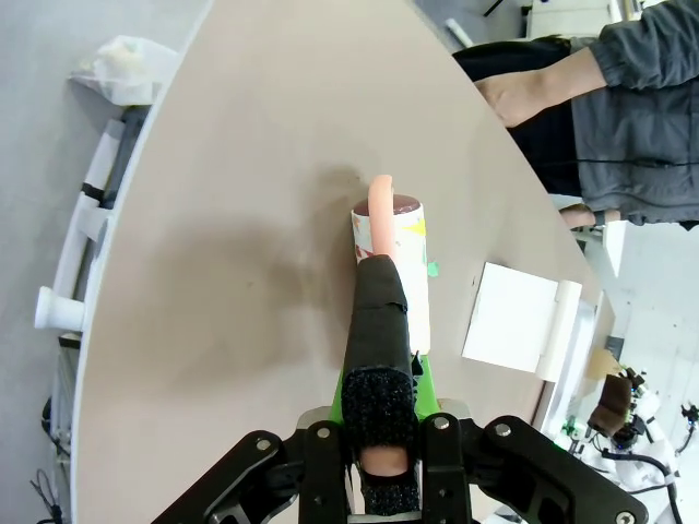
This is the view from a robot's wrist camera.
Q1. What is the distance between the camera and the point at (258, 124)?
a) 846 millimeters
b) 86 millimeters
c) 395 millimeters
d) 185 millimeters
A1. d

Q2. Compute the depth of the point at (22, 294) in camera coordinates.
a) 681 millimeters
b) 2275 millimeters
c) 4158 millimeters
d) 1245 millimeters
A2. a

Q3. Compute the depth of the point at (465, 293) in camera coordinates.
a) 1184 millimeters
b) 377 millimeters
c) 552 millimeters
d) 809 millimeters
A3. b

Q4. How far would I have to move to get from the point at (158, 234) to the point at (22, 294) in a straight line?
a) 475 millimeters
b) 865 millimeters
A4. b

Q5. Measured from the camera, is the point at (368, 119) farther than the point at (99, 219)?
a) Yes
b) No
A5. b

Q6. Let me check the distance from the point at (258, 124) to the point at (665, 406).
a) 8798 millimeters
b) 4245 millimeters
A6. b

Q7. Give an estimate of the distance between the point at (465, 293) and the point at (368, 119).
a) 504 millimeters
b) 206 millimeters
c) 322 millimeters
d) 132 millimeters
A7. b

